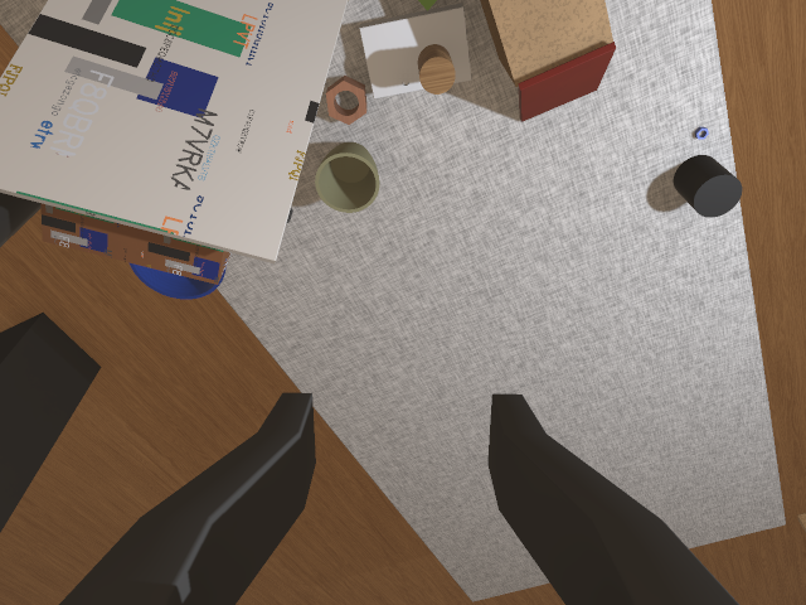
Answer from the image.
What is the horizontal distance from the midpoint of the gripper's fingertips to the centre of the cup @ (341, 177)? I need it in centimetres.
10 centimetres.
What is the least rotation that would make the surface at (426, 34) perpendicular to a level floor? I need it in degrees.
90°.
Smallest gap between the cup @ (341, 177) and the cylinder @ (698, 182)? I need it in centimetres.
28 centimetres.
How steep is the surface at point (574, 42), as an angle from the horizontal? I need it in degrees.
0°.
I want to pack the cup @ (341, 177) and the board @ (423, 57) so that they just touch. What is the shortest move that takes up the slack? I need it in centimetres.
4 centimetres.
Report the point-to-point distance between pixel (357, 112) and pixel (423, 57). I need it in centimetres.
8 centimetres.
